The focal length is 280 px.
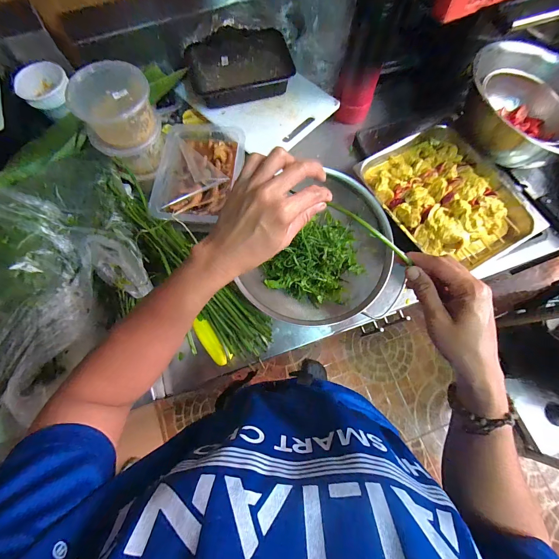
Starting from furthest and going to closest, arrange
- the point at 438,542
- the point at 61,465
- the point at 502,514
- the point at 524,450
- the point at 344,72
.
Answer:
the point at 524,450
the point at 344,72
the point at 502,514
the point at 61,465
the point at 438,542

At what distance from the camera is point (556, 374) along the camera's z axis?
108.8 cm

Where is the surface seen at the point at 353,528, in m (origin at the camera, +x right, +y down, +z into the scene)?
(0.046, 0.155, 0.175)

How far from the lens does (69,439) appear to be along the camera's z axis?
21.8cm

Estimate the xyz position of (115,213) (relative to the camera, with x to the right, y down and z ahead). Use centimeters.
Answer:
(-26.7, -10.8, 46.0)

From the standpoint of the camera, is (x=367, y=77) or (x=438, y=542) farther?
(x=367, y=77)

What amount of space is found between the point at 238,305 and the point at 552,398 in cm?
140.7

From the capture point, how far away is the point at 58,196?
482 millimetres

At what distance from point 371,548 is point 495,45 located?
2.472ft

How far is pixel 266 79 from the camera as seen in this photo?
1.742 feet

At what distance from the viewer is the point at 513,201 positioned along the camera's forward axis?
51.6 centimetres

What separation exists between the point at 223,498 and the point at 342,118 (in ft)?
2.097

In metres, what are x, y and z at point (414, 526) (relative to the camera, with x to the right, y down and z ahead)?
(0.085, 0.155, 0.177)

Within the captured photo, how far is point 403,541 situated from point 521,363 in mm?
1359

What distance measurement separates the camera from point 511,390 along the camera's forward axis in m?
1.185

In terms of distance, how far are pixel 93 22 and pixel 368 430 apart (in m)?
0.836

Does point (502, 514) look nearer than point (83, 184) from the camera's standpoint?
Yes

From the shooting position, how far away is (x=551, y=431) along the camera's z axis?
1.152 meters

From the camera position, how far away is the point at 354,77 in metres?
0.527

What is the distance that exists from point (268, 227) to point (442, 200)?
425mm

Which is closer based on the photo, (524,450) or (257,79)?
(257,79)

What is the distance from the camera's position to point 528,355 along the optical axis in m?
1.132

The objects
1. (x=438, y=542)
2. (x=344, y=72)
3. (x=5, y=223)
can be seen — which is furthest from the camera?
(x=344, y=72)
